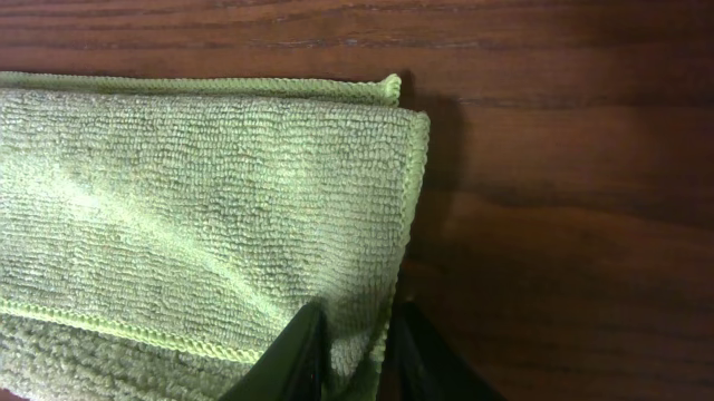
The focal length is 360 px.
fingertip distance (the green cloth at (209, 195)) (inches):
2.3
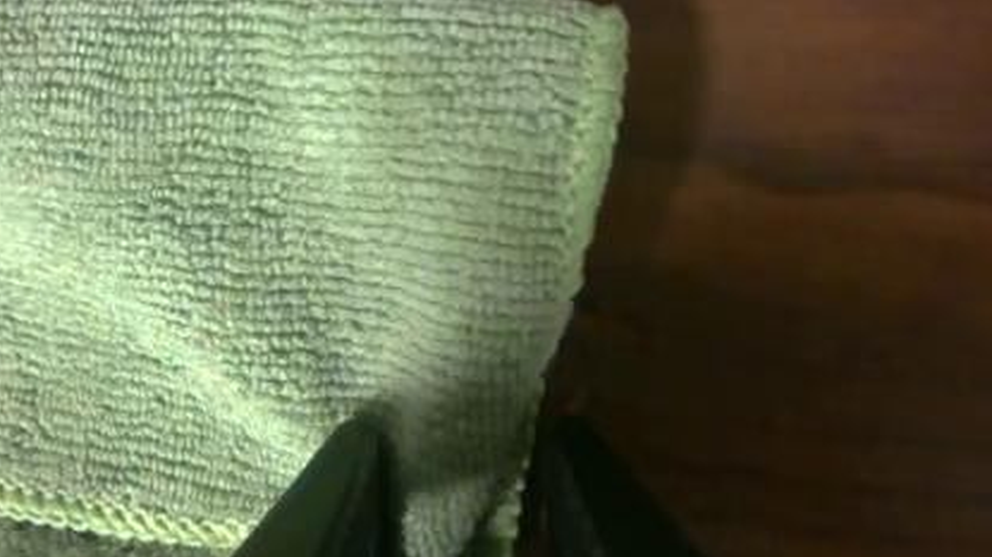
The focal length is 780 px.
fingertip distance (the green cloth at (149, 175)) (inches):
2.1
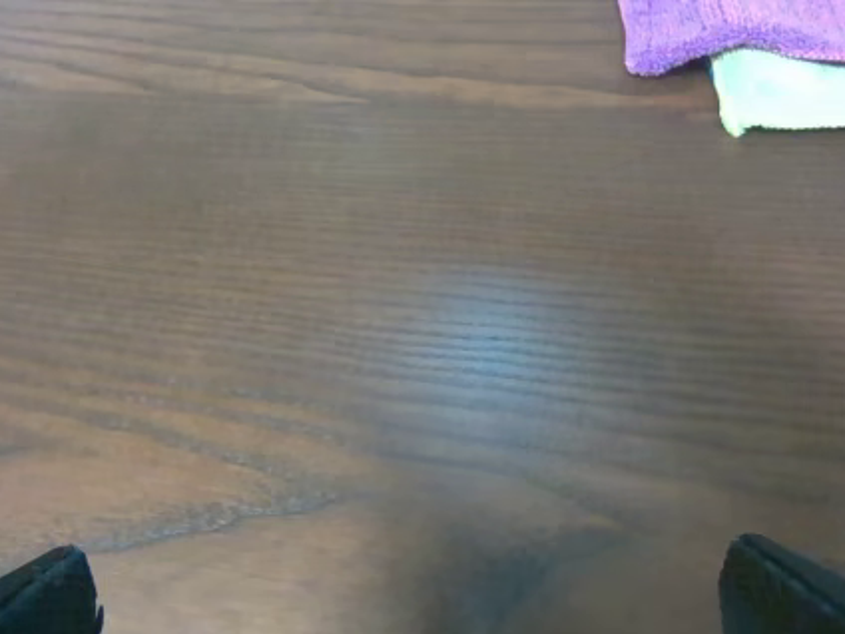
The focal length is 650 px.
fingertip distance (the green cloth at (782, 92)) (inches):
10.5
